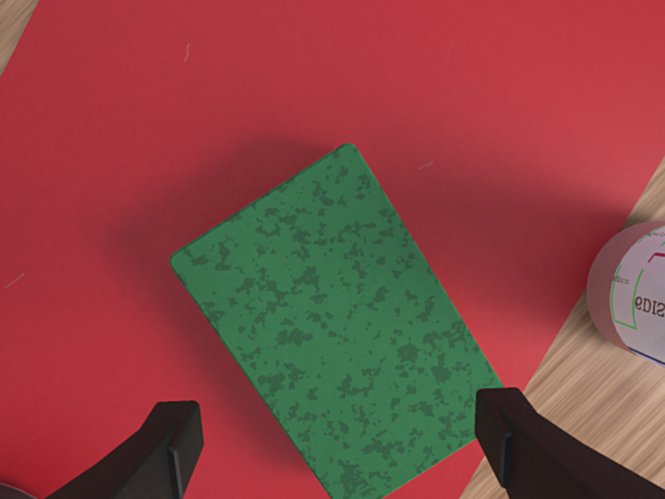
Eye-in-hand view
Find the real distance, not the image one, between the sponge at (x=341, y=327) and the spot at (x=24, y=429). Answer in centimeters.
About 13.3 cm.
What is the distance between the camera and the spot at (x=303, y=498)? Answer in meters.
About 0.190 m.
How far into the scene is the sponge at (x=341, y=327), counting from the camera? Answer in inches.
About 6.3 in.
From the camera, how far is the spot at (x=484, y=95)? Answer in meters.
About 0.178 m.
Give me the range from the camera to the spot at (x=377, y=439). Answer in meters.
About 0.164 m.
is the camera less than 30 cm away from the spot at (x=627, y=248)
Yes.
